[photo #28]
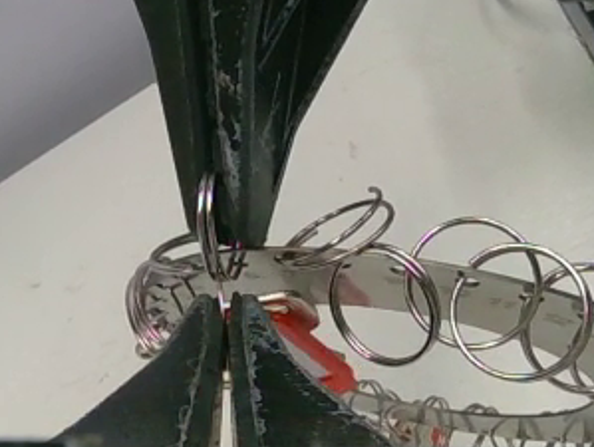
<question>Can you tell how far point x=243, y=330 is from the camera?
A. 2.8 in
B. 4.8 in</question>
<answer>B. 4.8 in</answer>
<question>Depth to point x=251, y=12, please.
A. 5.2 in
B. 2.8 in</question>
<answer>A. 5.2 in</answer>
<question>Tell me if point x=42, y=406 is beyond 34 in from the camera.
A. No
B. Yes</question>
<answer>A. No</answer>
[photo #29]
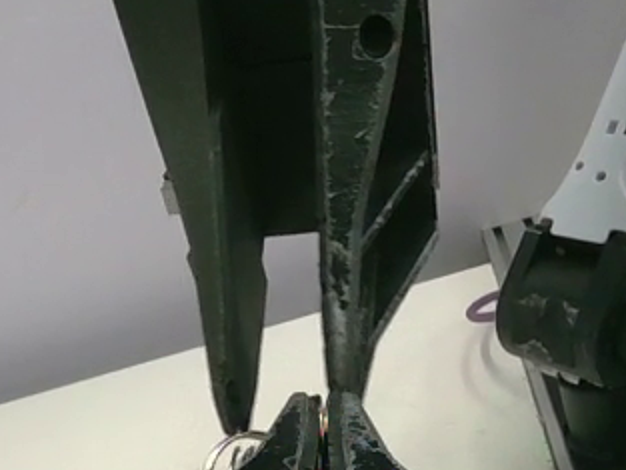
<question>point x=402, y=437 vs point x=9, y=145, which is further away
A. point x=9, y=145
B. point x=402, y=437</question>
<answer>A. point x=9, y=145</answer>
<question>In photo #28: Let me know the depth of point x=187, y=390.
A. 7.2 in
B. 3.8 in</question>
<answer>B. 3.8 in</answer>
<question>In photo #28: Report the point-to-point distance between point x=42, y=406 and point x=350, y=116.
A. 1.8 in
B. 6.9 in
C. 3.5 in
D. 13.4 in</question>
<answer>D. 13.4 in</answer>
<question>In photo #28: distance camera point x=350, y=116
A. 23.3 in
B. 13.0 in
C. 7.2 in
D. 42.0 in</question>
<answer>A. 23.3 in</answer>
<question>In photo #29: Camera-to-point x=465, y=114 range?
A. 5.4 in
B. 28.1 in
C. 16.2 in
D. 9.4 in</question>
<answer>B. 28.1 in</answer>
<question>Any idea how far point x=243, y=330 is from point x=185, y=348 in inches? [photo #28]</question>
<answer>0.5 in.</answer>
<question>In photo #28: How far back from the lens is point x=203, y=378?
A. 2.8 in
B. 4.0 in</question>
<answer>B. 4.0 in</answer>
